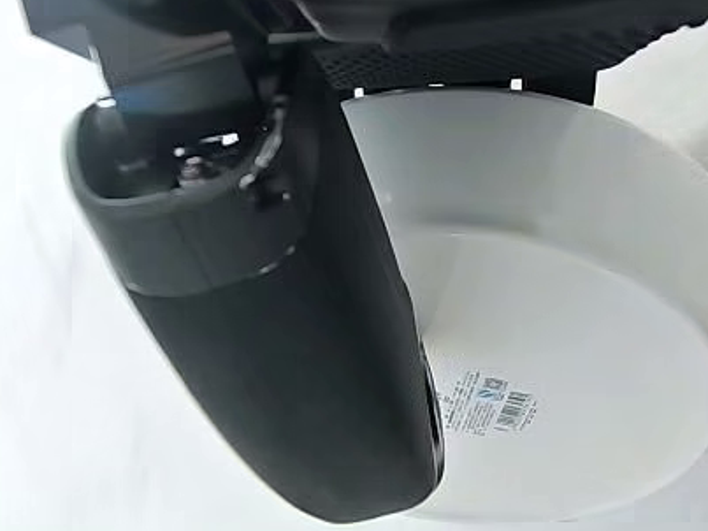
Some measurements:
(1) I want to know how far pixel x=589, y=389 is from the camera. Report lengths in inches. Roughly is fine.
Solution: 6 inches
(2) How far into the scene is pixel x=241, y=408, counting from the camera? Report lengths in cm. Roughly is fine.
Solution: 7 centimeters
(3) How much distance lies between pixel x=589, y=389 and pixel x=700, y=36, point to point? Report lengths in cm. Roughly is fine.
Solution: 15 centimeters
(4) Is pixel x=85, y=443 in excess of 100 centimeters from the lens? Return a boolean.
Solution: false
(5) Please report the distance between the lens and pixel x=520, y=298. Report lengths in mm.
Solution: 142 millimeters
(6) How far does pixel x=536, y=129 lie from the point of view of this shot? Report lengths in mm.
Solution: 131 millimeters
